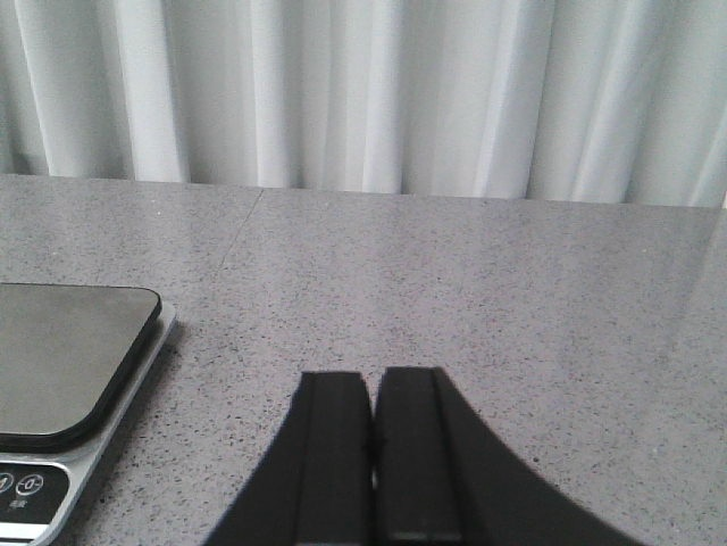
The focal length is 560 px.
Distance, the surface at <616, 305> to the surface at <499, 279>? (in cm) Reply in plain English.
Straight-line distance, the surface at <616, 305> to the surface at <499, 279>: 9.7 cm.
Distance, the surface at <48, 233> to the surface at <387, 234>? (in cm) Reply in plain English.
Straight-line distance, the surface at <48, 233> to the surface at <387, 234>: 33.5 cm.
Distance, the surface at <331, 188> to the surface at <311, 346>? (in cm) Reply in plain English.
Straight-line distance, the surface at <331, 188> to the surface at <311, 346>: 33.4 cm.
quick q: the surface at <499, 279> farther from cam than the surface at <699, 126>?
No
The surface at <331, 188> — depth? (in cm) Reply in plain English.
The surface at <331, 188> is at a depth of 70.4 cm.
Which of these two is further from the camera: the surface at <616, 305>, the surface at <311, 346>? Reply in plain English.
As for the surface at <616, 305> and the surface at <311, 346>, the farther away is the surface at <616, 305>.
